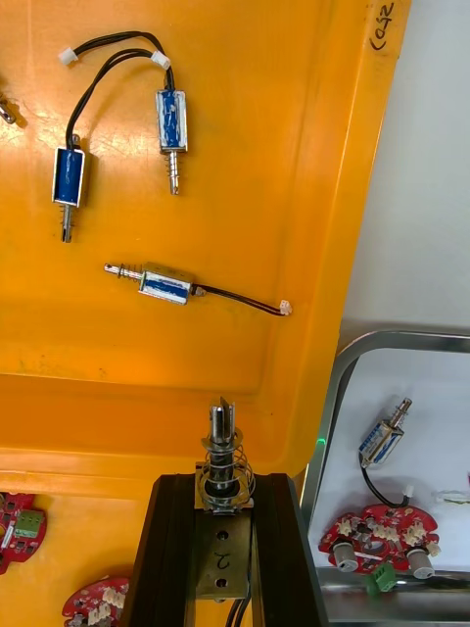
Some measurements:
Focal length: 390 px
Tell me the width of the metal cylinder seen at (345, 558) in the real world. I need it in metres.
Approximately 0.016m.

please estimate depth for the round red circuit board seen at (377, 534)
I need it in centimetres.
Approximately 29.4cm.

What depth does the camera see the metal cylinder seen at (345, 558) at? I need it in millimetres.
Approximately 293mm.

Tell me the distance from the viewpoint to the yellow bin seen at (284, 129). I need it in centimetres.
Approximately 21.9cm.

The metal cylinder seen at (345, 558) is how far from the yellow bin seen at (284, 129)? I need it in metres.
Approximately 0.311m.

